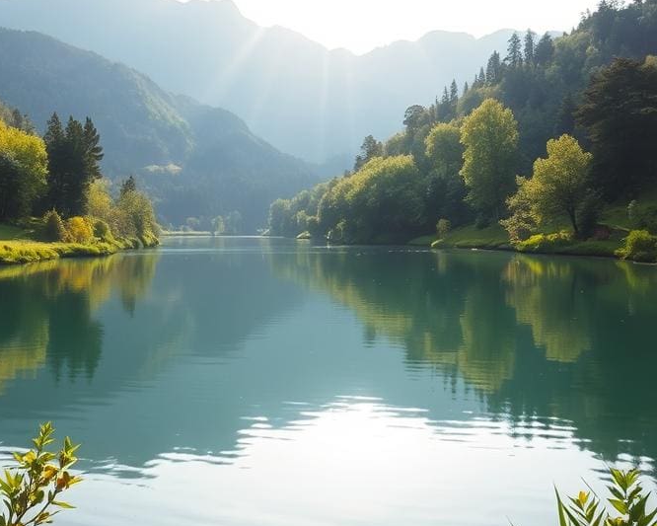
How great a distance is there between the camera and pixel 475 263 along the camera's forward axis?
59.9 m

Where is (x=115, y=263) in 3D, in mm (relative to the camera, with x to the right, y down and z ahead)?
(-19981, 103, 61781)

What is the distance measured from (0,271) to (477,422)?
148 feet

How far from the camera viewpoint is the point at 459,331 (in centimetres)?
2328

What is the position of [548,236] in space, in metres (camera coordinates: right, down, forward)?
(23.23, -2.85, 73.04)

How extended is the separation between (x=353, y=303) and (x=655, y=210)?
46944 mm

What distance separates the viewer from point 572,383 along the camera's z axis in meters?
15.9

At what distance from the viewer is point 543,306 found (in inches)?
1159

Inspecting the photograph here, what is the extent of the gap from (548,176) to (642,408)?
2418 inches

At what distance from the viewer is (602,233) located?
2740 inches

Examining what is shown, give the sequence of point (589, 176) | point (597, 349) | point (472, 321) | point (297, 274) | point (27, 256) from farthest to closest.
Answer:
1. point (589, 176)
2. point (27, 256)
3. point (297, 274)
4. point (472, 321)
5. point (597, 349)

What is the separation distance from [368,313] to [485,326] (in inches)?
211

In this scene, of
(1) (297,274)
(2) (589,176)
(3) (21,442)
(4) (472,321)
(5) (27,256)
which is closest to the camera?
(3) (21,442)

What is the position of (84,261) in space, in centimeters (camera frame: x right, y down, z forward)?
(-2452, -18, 6579)

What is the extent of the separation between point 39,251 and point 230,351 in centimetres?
4982

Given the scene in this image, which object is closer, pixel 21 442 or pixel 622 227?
pixel 21 442

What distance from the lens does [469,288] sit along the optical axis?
122 feet

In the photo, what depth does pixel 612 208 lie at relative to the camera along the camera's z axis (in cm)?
7619

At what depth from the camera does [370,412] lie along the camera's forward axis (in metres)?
13.6

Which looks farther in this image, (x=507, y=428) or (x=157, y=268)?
(x=157, y=268)

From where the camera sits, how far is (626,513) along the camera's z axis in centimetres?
429

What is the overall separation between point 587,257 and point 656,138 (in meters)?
20.6

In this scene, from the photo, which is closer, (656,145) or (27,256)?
(27,256)
